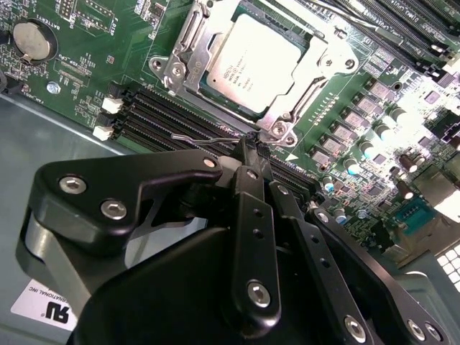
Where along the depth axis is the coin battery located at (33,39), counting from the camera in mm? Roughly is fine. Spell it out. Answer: one hundred fifty-seven millimetres
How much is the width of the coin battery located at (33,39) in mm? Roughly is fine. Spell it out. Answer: twenty-three millimetres
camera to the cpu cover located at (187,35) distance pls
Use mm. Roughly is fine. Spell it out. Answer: one hundred fifty millimetres
